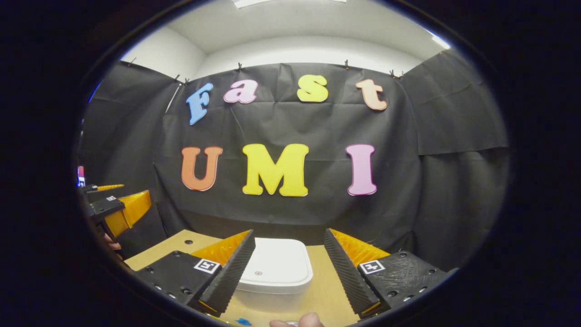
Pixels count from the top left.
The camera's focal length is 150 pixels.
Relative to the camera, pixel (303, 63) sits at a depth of thirty-one inches.
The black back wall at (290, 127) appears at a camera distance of thirty-one inches.
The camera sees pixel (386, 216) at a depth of twenty-seven inches.
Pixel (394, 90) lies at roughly twenty-seven inches from the camera.
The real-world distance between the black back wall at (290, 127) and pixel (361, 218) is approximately twenty-eight inches.
